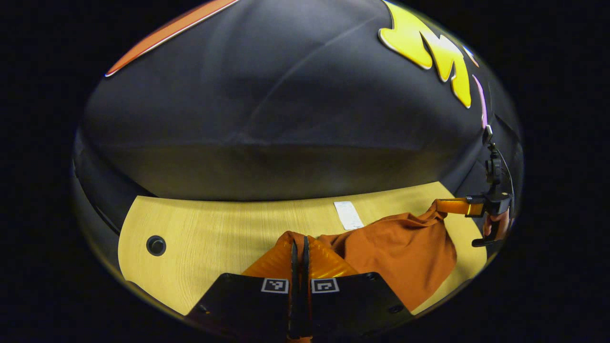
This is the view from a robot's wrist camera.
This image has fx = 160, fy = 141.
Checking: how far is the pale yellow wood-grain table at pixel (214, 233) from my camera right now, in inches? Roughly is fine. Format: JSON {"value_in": 9}
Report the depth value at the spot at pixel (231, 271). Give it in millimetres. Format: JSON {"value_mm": 192}
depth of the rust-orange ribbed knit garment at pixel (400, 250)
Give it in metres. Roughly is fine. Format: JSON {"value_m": 0.22}
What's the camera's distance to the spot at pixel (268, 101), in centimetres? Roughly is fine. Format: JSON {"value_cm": 14}
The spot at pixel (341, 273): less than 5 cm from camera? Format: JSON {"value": false}
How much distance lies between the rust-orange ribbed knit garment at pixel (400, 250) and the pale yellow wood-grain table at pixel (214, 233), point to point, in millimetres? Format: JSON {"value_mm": 356}
